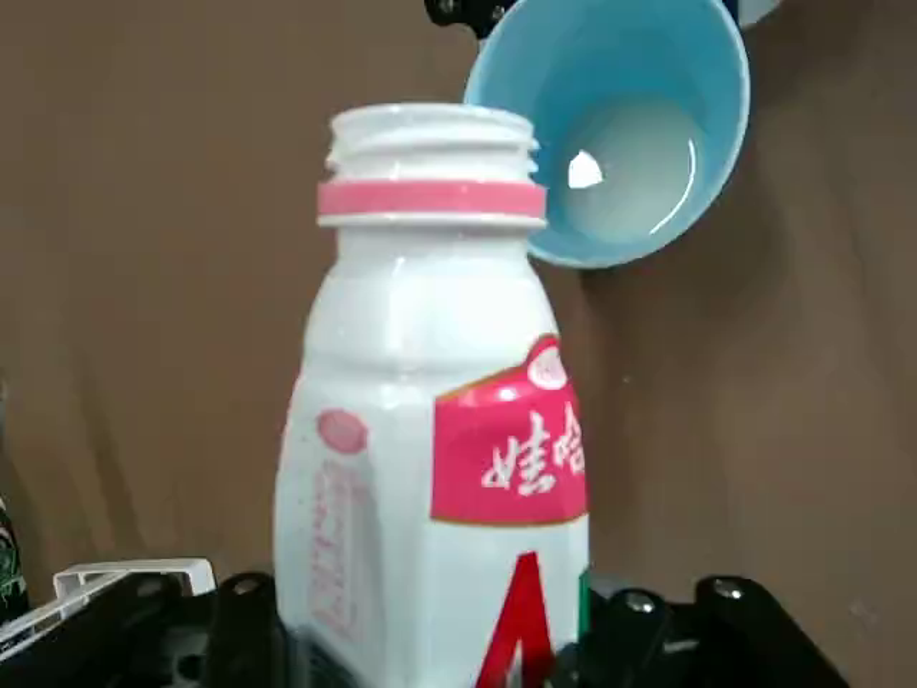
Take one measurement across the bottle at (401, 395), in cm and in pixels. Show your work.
Physical span ~ 4.8 cm
Opposite edges: (293, 395), (573, 395)
Apparent span = 573 - 293 = 280 px
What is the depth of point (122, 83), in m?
0.32
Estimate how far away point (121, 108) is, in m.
0.32
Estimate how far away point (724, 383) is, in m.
0.22
